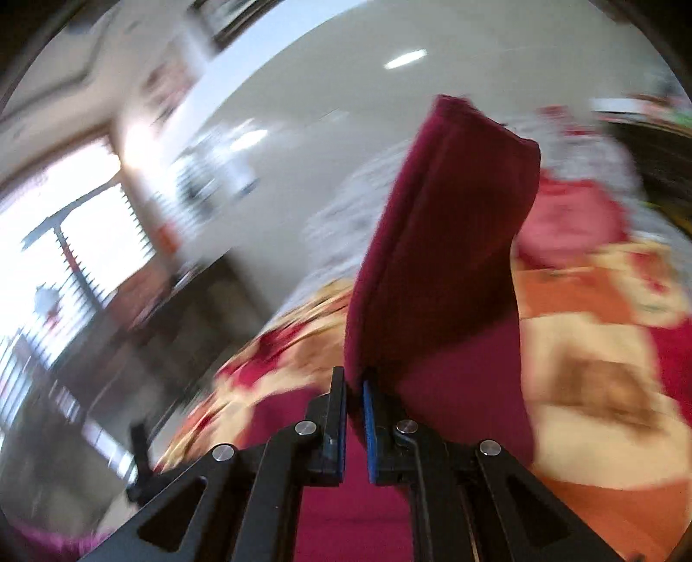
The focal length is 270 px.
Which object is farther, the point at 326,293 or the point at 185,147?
the point at 185,147

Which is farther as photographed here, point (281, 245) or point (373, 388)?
point (281, 245)

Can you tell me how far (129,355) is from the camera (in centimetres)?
177.2

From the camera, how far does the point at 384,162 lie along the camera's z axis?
0.846 metres

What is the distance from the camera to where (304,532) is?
253mm

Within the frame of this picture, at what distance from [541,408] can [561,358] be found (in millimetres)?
86

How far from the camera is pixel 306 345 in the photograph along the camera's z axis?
0.576 m

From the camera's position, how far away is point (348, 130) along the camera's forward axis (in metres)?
1.030

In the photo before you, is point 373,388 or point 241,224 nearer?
point 373,388

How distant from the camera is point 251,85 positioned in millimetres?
1022

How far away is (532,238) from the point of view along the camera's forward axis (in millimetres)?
582

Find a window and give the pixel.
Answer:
(65,242)

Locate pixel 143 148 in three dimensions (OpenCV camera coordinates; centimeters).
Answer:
(-183.6, -141.7, 155.0)

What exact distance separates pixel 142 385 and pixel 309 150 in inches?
92.42

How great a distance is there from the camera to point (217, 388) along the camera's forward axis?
631 millimetres

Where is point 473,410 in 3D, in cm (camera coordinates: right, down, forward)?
(6.5, 5.4, 12.1)

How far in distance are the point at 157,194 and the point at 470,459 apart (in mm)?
2705

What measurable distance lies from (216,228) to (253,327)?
3.106 ft
